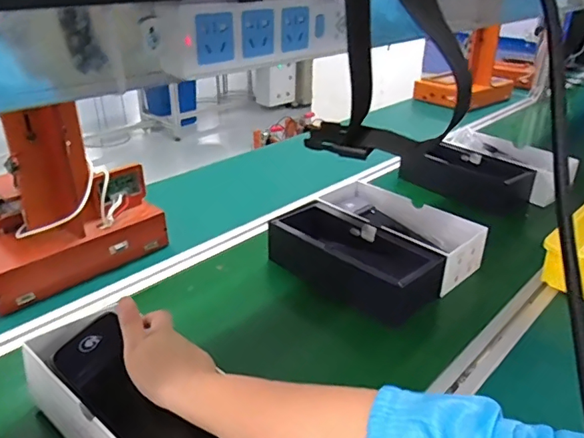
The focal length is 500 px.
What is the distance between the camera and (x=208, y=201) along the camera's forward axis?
1322mm

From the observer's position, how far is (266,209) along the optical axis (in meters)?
1.330

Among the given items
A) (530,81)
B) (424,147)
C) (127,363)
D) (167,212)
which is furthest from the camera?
(530,81)

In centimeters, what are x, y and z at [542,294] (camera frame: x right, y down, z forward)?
(36.6, 11.0, 73.2)

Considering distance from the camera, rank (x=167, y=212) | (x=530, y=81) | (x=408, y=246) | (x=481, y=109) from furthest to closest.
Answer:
1. (x=530, y=81)
2. (x=481, y=109)
3. (x=167, y=212)
4. (x=408, y=246)

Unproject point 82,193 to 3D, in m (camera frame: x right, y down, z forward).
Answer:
(-0.312, -0.038, 0.747)

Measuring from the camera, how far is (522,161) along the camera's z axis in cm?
104.1

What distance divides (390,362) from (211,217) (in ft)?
2.359

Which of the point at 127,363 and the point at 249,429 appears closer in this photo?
the point at 249,429

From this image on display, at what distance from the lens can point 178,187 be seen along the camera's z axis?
1.301 metres

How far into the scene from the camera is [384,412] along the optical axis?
1.058ft

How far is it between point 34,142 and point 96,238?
15.9 centimetres

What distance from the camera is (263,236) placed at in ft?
2.638

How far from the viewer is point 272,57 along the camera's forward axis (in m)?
0.407

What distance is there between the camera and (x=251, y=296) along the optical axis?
2.569ft

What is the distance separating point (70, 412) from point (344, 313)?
0.410 m

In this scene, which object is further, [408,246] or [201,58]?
[408,246]

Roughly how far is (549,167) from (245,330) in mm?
673

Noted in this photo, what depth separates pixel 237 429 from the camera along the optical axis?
0.387m

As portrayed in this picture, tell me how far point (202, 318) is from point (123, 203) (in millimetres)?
226

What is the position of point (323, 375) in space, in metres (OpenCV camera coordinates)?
(0.047, 0.237, 0.758)

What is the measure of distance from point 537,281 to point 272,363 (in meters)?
0.416

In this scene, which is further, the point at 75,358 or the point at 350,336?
the point at 350,336
